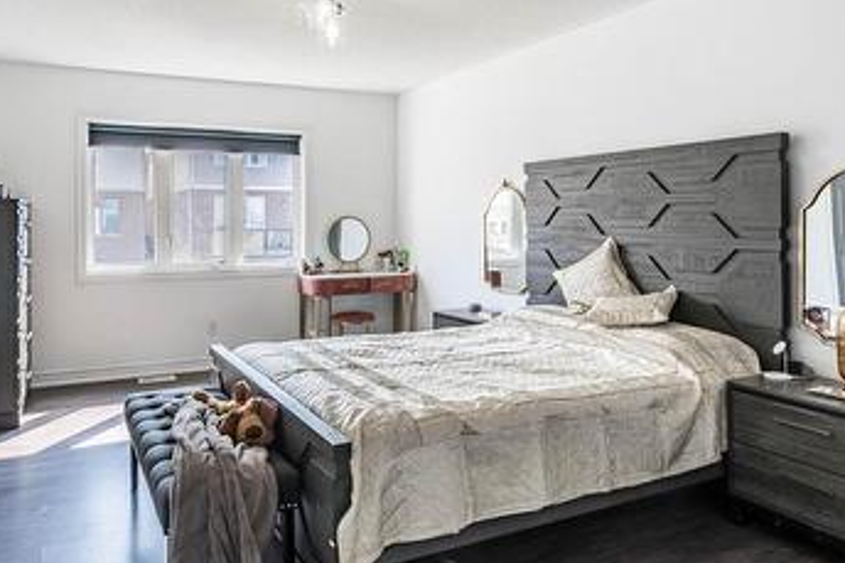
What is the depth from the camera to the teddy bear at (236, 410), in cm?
243.4
